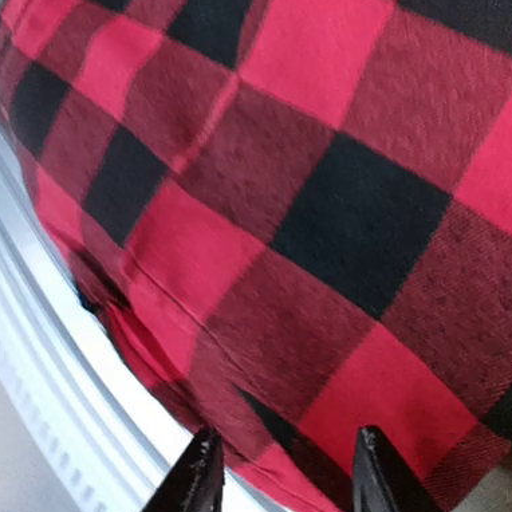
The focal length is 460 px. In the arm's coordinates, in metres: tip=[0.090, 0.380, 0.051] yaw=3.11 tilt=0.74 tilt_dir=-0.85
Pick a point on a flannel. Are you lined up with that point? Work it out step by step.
Flannel: pixel (342, 134)
Spot straight below the gripper: (341, 412)
Offset right in the picture ≈ 0.002 m
Offset up in the picture ≈ 0.077 m
Picture right, in the arm's axes = (cos(yaw), sin(yaw)) = (cos(3.11), sin(3.11)) = (-1.000, 0.032)
Picture up, in the arm's axes = (-sin(yaw), cos(yaw)) = (-0.032, -1.000)
Move = offset right × picture right + offset up × picture up = 0.002 × (-1.000, 0.032) + 0.077 × (-0.032, -1.000) = (-0.004, -0.077) m
New position = tip + move = (0.090, 0.380) + (-0.004, -0.077) = (0.086, 0.303) m
Distance to move = √((-0.004)² + (-0.077)²) = 0.077 m
Lined up (within 0.02 m)? 0.077 ≥ 0.02, so no
